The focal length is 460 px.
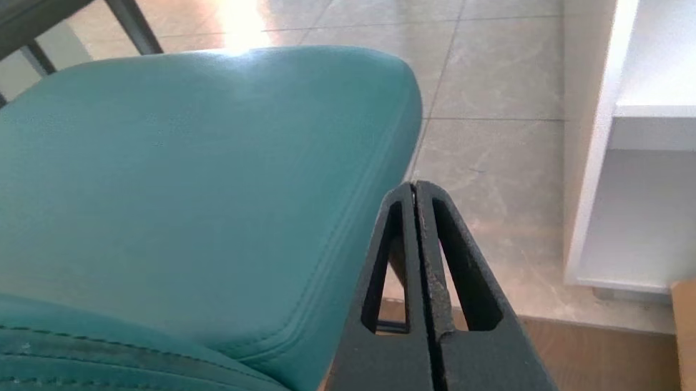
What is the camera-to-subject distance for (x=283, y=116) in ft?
1.12

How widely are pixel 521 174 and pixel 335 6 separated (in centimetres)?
139.1

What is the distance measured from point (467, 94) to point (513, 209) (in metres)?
0.49

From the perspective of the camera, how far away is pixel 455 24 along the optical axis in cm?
171.9

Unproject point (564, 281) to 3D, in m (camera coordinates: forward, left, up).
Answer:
(0.858, -0.419, -0.166)

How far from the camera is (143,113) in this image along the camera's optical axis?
0.40 m

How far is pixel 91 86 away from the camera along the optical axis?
1.516 feet

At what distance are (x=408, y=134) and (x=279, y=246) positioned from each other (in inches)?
5.24

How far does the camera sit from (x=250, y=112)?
1.169ft

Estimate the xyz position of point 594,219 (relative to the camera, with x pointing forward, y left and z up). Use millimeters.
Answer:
(815, -453, -45)

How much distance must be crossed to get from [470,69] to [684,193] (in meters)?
0.82

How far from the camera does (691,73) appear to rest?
0.50 m

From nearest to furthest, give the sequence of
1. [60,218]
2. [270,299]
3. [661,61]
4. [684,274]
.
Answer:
[270,299], [60,218], [661,61], [684,274]

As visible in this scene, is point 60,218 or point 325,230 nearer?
point 325,230

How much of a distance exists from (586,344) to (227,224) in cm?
73.0

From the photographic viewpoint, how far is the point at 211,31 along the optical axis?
87.86 inches

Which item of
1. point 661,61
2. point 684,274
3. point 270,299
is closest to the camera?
point 270,299

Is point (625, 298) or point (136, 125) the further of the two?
point (625, 298)

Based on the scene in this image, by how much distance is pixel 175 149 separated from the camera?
1.130ft

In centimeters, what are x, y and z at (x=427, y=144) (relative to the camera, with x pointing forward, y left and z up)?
(125.0, -21.8, 13.7)

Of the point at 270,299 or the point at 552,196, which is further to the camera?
the point at 552,196

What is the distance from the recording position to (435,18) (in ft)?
5.89

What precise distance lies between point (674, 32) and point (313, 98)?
511mm
